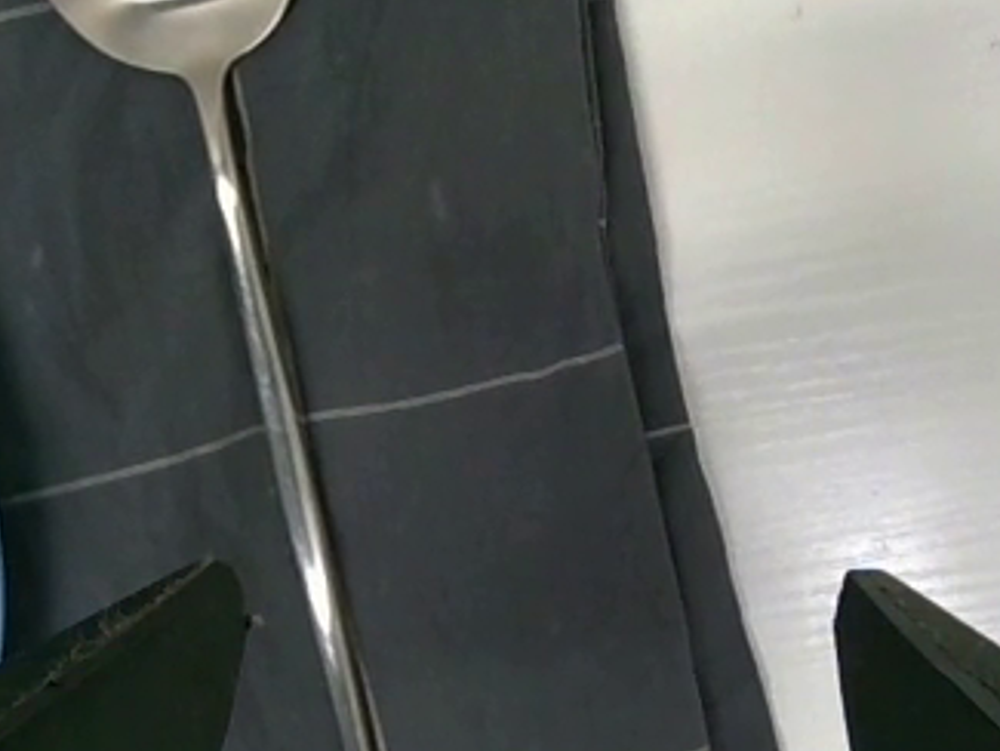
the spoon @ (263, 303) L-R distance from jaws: 59 millimeters to the left
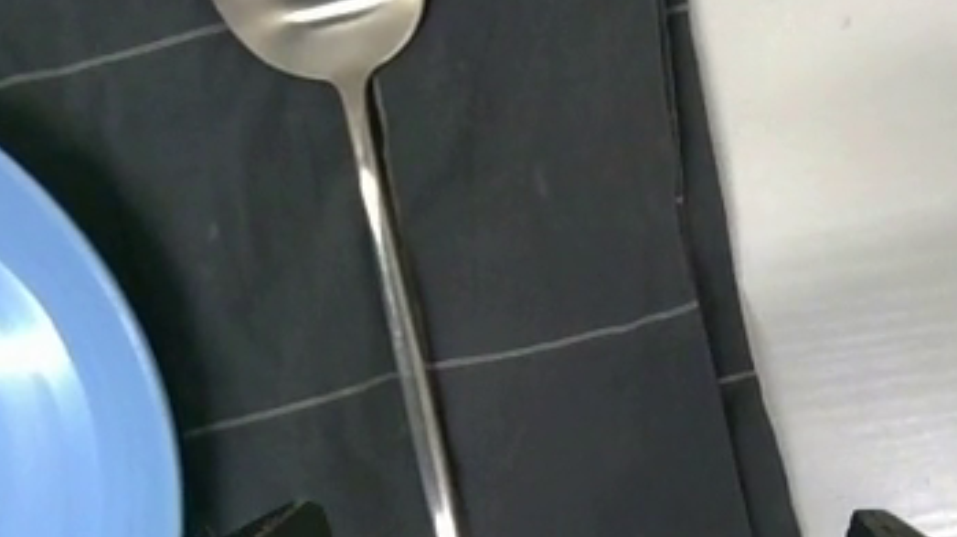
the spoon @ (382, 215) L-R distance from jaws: 53 millimeters to the left
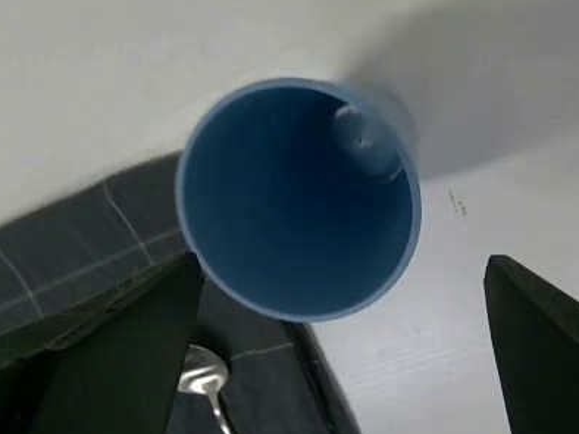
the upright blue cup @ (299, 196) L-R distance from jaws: 26 millimeters to the left
